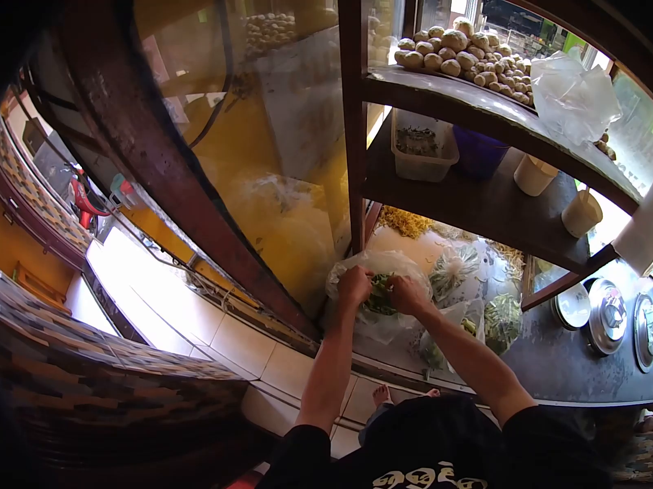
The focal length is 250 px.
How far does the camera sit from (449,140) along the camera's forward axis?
1.323 ft

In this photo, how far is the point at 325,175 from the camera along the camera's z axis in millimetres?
468

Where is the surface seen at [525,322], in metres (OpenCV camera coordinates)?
(0.565, 0.230, 0.532)

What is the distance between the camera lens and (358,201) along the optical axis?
481mm

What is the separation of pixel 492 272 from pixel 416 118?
19.23 inches

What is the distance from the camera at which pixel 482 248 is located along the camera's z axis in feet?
2.169

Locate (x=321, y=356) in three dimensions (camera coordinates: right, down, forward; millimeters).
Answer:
(-12, 190, 401)

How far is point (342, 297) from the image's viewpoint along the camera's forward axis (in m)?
0.509

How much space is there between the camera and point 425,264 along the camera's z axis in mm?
660

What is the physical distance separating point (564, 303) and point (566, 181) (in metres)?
0.368

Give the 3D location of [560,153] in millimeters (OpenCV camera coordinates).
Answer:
(273, -114, 186)

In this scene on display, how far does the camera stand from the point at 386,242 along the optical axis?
71.5 cm

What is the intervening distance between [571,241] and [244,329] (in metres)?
1.596

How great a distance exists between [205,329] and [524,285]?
1.721m

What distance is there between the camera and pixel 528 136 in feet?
0.657

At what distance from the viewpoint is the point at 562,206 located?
369mm
